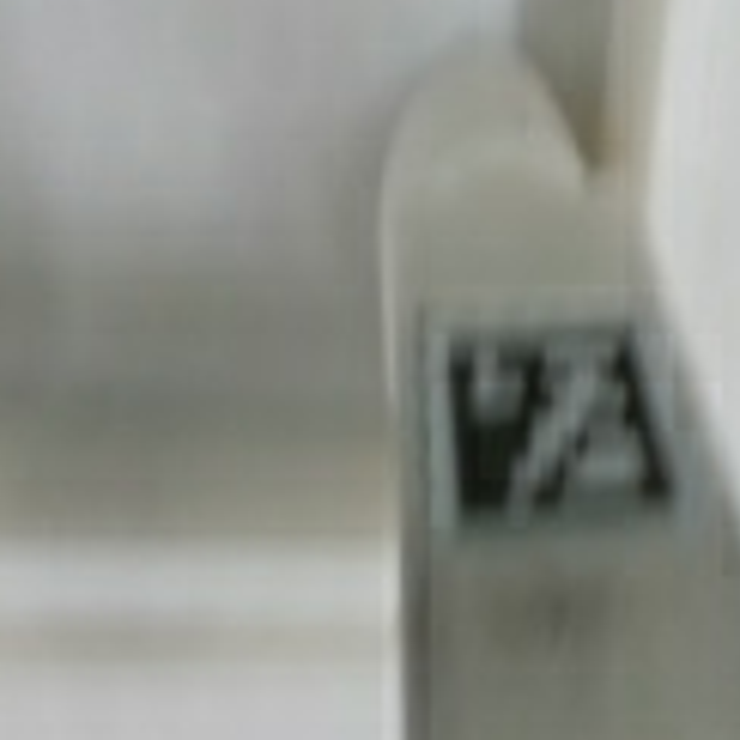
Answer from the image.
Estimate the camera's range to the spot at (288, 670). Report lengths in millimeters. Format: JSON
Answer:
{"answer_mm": 148}
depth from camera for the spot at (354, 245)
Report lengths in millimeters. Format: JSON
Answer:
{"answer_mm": 161}
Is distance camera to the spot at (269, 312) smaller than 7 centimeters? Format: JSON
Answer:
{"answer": false}
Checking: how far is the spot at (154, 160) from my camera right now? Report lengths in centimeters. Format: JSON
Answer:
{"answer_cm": 15.7}
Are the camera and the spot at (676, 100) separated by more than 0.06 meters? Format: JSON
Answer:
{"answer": true}
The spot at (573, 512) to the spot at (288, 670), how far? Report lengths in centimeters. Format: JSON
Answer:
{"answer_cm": 7.1}
